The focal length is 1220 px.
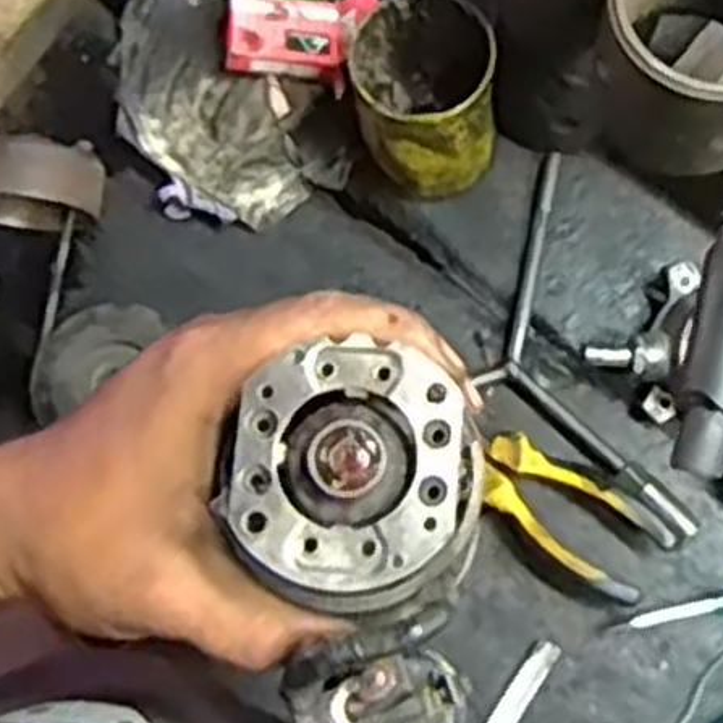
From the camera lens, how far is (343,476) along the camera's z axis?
1.130ft

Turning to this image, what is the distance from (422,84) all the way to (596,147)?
110 mm

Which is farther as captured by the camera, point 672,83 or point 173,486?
point 672,83

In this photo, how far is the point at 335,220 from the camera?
0.736m

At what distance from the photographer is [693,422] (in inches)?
17.56

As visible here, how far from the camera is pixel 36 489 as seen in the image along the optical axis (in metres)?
0.387

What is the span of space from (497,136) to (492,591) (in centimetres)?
26.1

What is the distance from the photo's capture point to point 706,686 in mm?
640

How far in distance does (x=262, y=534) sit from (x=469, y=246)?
406 mm

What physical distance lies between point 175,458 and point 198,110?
1.343ft

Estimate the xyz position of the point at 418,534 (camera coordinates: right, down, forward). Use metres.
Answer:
(0.016, 0.047, 0.336)

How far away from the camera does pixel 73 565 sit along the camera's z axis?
1.235ft

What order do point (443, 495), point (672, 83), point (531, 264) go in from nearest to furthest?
1. point (443, 495)
2. point (672, 83)
3. point (531, 264)

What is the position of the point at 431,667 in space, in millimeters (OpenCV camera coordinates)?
(24, 101, 409)

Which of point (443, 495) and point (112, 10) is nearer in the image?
point (443, 495)

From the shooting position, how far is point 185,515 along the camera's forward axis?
37.2cm

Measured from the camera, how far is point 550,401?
668 millimetres

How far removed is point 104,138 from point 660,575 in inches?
16.57

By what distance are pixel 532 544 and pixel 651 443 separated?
0.087m

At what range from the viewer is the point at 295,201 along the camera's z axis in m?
0.727

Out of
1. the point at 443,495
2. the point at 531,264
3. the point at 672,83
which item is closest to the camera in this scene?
the point at 443,495

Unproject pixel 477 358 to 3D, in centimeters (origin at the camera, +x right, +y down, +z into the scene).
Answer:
(6.7, -0.2, 69.3)

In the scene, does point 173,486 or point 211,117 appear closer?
point 173,486
